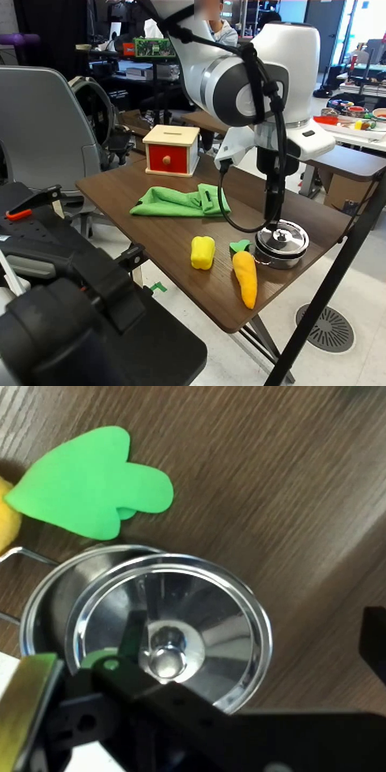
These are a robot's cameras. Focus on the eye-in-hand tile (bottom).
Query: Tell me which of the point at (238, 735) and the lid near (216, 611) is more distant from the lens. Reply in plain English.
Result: Of the point at (238, 735) and the lid near (216, 611), the camera is farther from the lid near (216, 611).
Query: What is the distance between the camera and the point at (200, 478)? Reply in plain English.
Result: In this image, the depth of the point at (200, 478) is roughly 192 mm.
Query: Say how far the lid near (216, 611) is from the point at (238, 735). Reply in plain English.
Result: The point at (238, 735) lies at a distance from the lid near (216, 611) of about 100 mm.
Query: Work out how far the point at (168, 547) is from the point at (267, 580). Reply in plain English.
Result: The straight-line distance between the point at (168, 547) and the point at (267, 580) is 59 mm.
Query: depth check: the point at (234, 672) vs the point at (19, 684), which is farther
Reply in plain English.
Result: Checking the point at (234, 672) against the point at (19, 684), the farther from the camera turns out to be the point at (234, 672).
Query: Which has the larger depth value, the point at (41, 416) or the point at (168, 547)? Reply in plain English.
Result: Checking the point at (41, 416) against the point at (168, 547), the farther from the camera turns out to be the point at (168, 547).
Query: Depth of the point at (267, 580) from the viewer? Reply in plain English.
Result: The point at (267, 580) has a depth from the camera of 219 mm.
